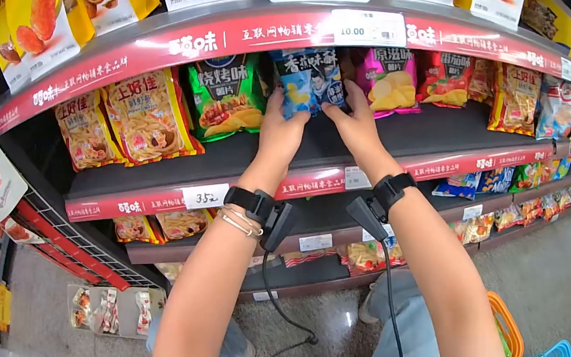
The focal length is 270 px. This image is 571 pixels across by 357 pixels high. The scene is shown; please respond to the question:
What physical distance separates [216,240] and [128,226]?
45.7 centimetres

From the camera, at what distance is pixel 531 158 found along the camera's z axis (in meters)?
0.445

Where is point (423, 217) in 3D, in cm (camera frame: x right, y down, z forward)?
(16.0, 4.6, 27.9)

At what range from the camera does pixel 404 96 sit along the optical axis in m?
0.459

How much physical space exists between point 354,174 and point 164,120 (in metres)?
0.323

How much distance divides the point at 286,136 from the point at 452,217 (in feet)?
2.417

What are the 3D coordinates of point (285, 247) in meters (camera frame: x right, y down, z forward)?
(-0.002, 0.166, 0.632)

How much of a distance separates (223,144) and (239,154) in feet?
0.119

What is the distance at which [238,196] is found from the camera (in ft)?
0.990

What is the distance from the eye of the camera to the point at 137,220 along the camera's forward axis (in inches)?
22.87

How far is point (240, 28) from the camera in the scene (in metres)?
0.263

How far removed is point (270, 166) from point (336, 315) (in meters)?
0.767

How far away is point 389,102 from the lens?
462 millimetres

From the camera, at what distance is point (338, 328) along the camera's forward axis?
0.837 m

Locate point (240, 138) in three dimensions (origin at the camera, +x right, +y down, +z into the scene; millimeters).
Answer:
(-83, -73, 482)

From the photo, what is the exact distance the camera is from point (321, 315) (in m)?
0.866

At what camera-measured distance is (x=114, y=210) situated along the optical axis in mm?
422
